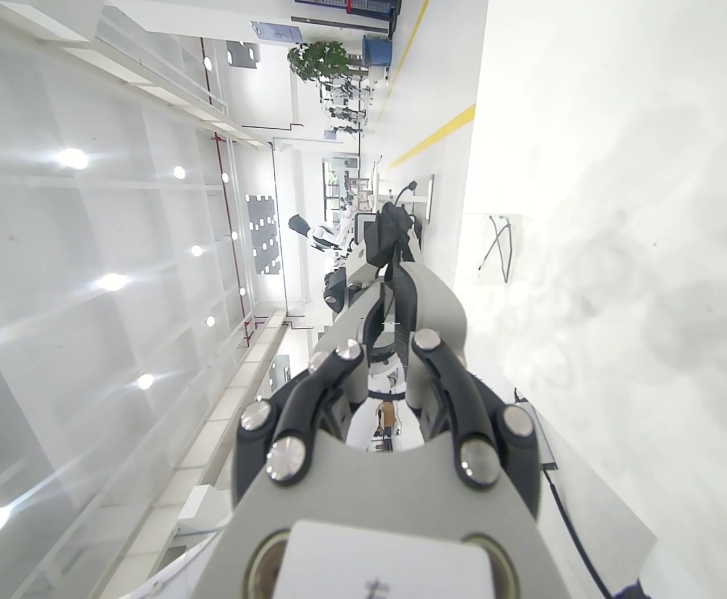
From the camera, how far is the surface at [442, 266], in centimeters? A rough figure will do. 228
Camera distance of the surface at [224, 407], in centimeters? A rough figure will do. 539
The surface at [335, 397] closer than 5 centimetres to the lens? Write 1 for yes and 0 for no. 0
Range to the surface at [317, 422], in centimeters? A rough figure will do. 7
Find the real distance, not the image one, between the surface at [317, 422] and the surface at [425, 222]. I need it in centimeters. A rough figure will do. 276
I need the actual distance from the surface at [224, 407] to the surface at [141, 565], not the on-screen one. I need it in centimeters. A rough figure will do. 231
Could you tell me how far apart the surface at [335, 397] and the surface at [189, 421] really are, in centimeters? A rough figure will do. 655
